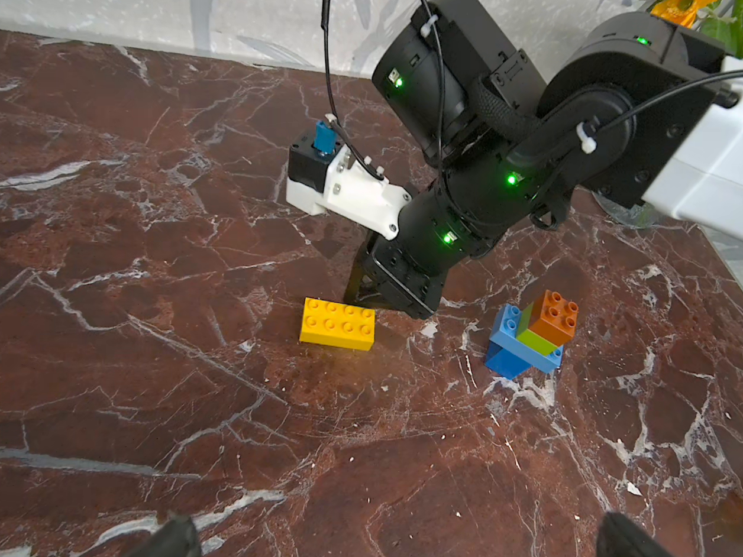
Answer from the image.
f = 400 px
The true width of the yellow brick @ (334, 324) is 35 mm.
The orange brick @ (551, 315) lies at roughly 327 mm from the camera.
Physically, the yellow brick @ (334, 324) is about 63 mm in length.
